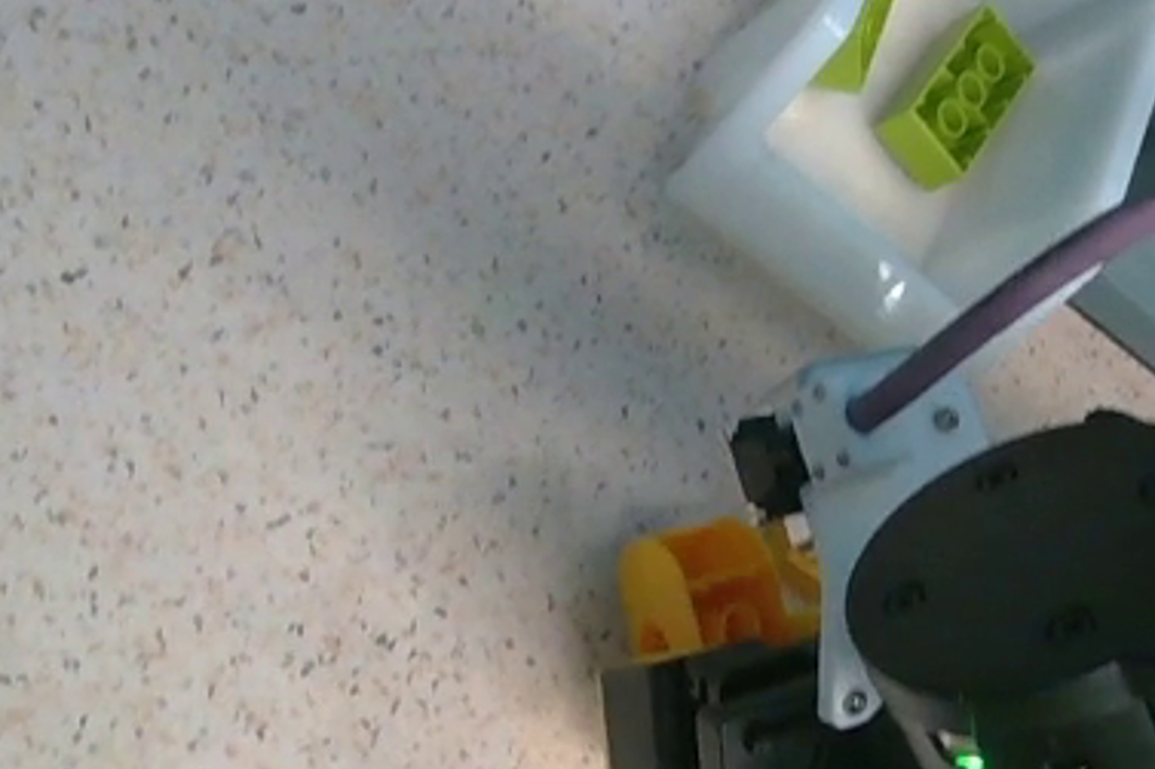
**Question:** Reading the photo right to left like a line of Arabic text, do you come to the lime green brick at (960, 96) before or after the photo's centre?
**Answer:** before

**Question:** If I pad the canvas so the lime green brick at (960, 96) ends up centred, which side needs no padding, left or right?
**Answer:** left

